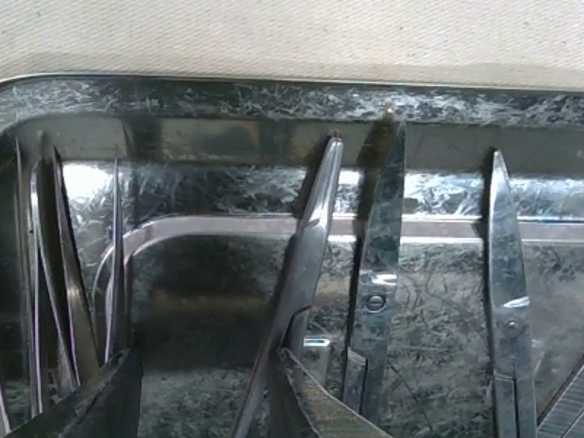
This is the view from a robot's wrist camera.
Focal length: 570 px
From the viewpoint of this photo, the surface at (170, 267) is 14.0 cm away.
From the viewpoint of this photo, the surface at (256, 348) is 15.3 cm away.
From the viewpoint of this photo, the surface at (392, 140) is 13.2 cm away.
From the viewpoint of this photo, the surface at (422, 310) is 15.5 cm away.
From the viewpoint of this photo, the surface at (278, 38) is 12.0 cm away.
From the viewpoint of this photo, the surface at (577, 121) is 13.5 cm away.
